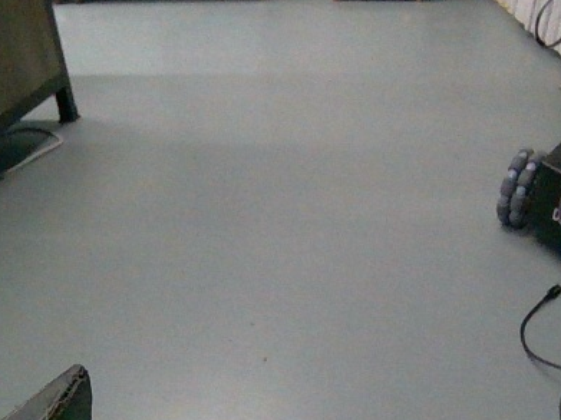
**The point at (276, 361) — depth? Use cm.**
Roughly 84 centimetres from the viewpoint.

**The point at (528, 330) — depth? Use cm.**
Roughly 89 centimetres from the viewpoint.

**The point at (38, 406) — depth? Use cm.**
Roughly 8 centimetres from the viewpoint.

